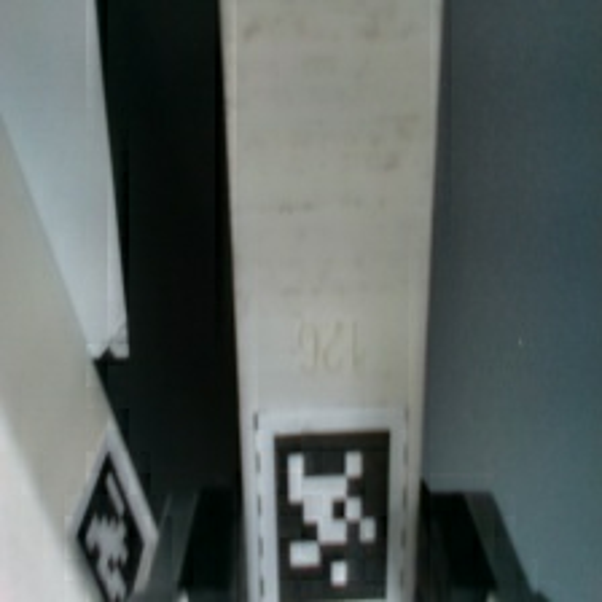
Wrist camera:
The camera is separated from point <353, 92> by 65 mm.
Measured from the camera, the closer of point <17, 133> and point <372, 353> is point <372, 353>.
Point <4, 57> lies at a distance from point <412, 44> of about 99 mm.
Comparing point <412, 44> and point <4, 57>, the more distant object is point <4, 57>.
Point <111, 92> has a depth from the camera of 107 mm.
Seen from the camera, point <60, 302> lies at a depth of 114 mm.
